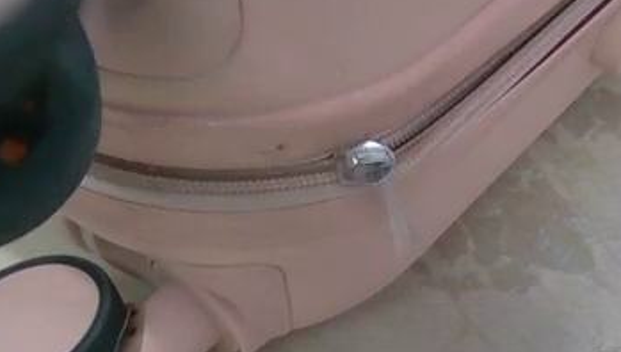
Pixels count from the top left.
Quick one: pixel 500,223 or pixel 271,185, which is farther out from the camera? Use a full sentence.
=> Comparing how far pixel 271,185 and pixel 500,223 are from the camera, the farther is pixel 500,223.
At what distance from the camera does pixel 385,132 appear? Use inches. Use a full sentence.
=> The distance between the camera and pixel 385,132 comes out to 7.9 in.
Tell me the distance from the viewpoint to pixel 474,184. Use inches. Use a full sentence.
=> Pixel 474,184 sits 10.6 in from the camera.
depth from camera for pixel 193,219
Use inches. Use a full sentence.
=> Measured from the camera, pixel 193,219 is 8.3 in away.
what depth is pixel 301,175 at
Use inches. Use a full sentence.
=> Judging by eye, pixel 301,175 is 7.9 in from the camera.
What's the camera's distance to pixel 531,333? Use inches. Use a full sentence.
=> Pixel 531,333 has a depth from the camera of 11.2 in.
